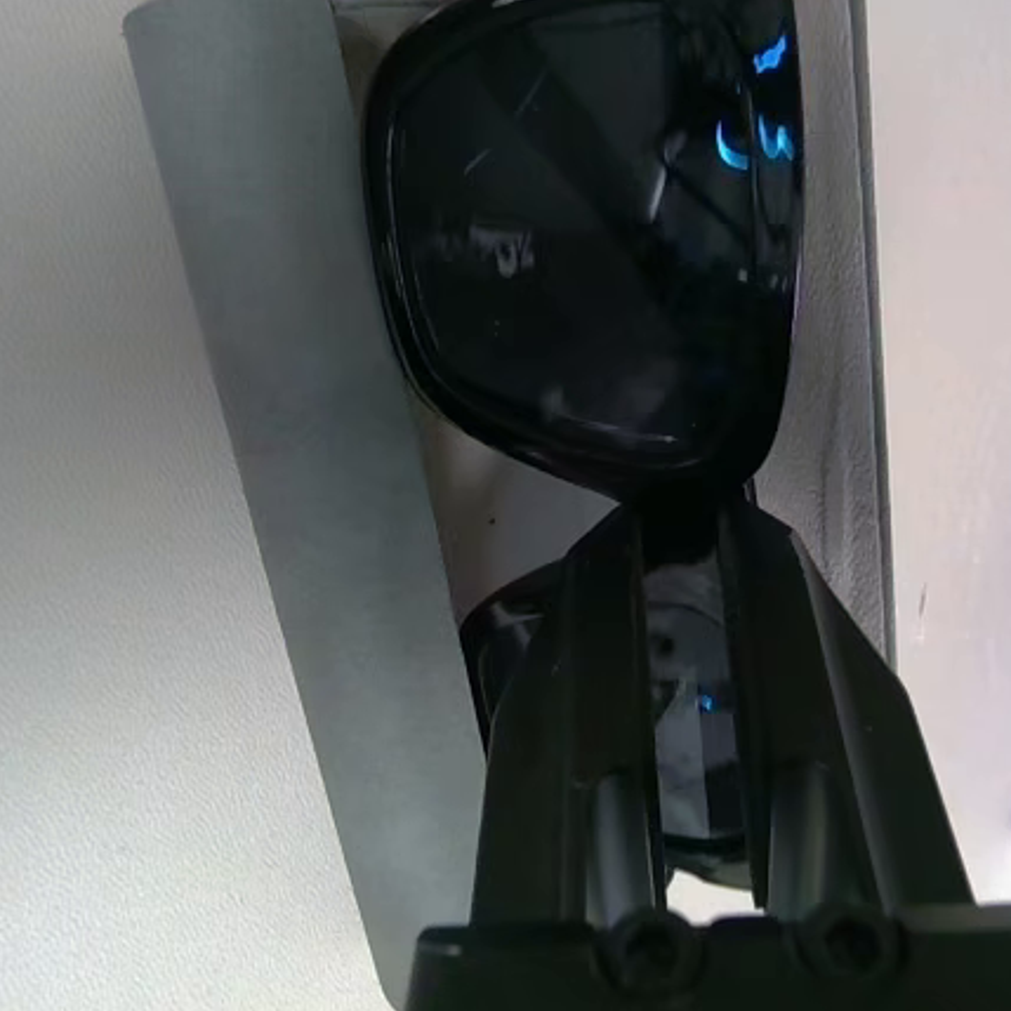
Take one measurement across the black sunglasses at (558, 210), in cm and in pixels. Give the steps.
Physical span ≈ 5.3 cm
Edge pixels: (368, 210), (802, 210)
Apparent span = 802 - 368 = 434 px
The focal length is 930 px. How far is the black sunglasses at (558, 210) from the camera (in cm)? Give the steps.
Depth = focal length × physical span / apparent span = 930 × 5.3 / 434 = 11.4 cm
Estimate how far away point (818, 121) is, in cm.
13.3
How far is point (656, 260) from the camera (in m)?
0.11
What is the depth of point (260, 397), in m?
0.12
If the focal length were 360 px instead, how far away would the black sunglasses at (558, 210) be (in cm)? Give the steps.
Depth = focal length × physical span / apparent span = 360 × 5.3 / 434 = 4.4 cm
